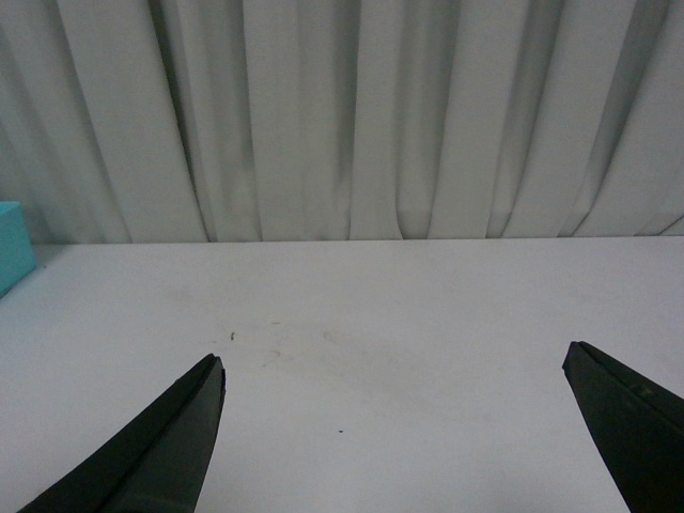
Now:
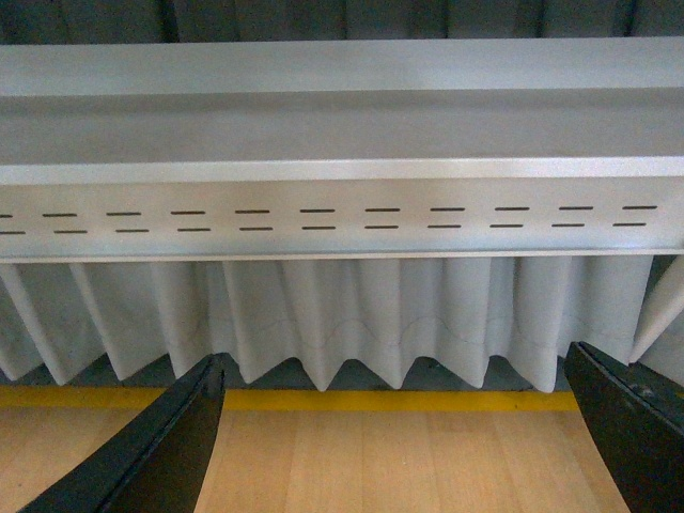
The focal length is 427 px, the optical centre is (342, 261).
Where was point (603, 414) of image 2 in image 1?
on the gripper
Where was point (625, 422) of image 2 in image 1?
on the gripper
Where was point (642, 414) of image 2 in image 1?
on the gripper
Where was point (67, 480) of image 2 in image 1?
on the gripper
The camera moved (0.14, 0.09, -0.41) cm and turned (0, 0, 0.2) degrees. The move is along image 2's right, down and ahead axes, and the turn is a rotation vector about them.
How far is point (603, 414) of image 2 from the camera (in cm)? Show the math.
Match in image 1: it moves with the camera, so can't triangulate
Depth by eye ~ 8.6 cm
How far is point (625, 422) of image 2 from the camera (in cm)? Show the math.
Match in image 1: it moves with the camera, so can't triangulate
Depth by eye ~ 8.0 cm
